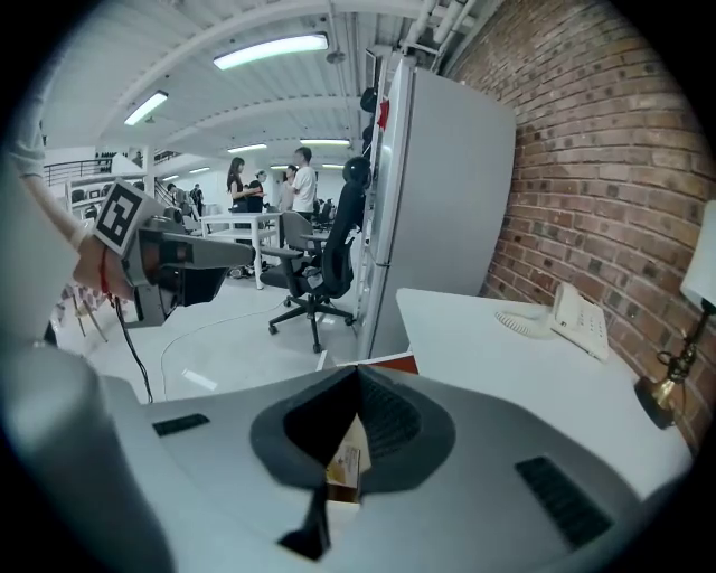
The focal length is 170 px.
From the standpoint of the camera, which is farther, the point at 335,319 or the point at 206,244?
the point at 335,319

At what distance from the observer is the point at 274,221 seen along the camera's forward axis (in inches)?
69.75

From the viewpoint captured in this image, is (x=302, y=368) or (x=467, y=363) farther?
(x=302, y=368)

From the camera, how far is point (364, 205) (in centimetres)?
102.0

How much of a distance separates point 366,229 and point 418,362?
3.376 feet

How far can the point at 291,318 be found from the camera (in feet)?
4.275

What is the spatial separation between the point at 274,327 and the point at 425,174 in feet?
4.108

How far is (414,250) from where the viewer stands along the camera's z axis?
2.117 ft

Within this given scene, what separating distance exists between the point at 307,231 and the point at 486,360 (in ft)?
5.736

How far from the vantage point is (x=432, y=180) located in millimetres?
533

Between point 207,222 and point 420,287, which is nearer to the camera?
point 420,287

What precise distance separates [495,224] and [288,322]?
4.710 feet

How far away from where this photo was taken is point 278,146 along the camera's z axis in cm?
328.9

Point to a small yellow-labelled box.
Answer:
(344, 466)

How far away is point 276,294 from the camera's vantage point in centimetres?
159.2

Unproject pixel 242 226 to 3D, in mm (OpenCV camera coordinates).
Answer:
(-1469, -720, 1822)

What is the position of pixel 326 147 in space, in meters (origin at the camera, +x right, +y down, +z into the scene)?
(-0.807, -3.379, 3.467)

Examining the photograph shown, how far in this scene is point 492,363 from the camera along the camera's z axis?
6.84 inches
